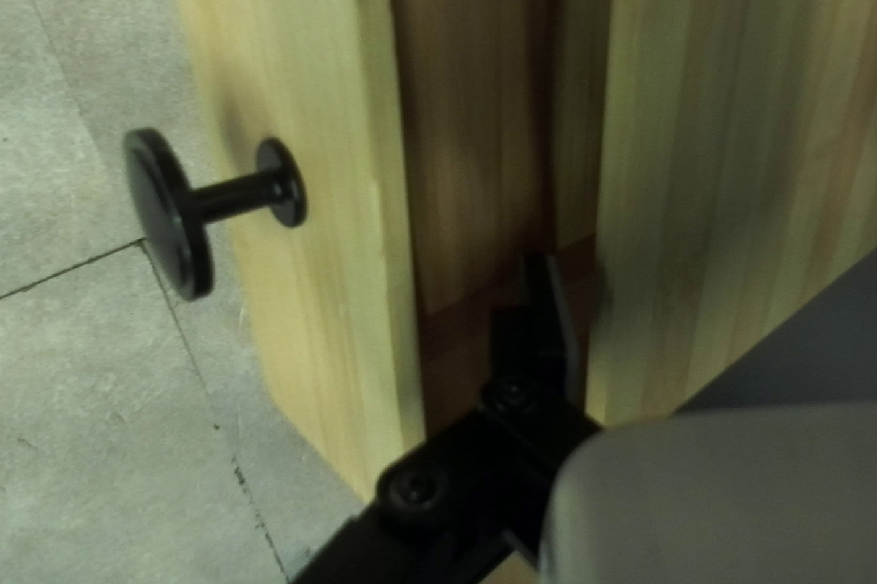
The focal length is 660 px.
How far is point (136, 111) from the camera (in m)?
0.219
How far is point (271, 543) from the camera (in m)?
0.332
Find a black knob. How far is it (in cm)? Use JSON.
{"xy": [174, 208], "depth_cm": 10.4}
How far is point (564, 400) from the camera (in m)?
0.106
